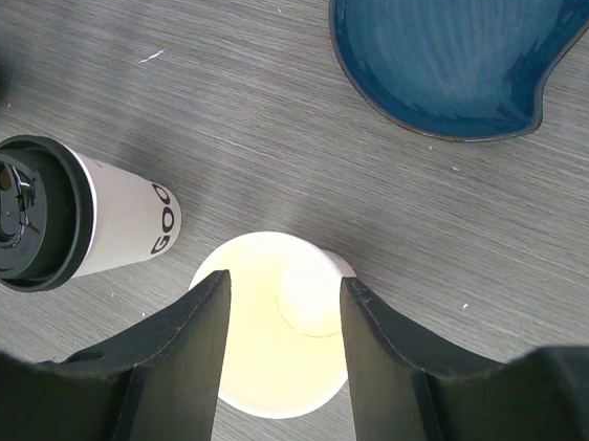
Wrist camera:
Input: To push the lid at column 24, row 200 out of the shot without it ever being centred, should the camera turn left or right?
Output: right
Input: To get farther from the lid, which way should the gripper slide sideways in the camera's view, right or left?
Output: right
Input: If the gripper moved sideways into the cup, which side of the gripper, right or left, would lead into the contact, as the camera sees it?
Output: left
